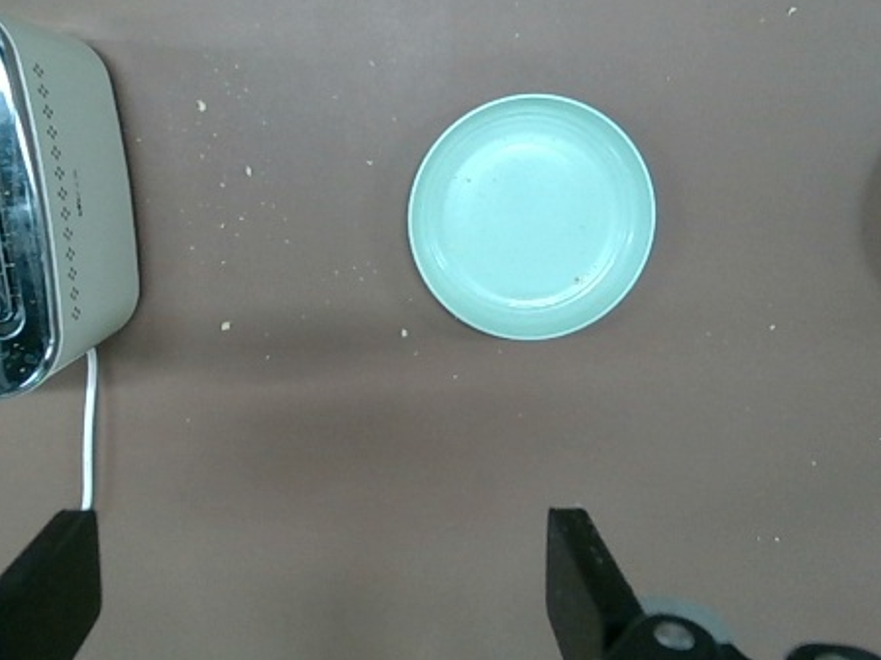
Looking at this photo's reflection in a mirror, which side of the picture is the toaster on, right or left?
Right.
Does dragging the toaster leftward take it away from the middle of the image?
Yes.
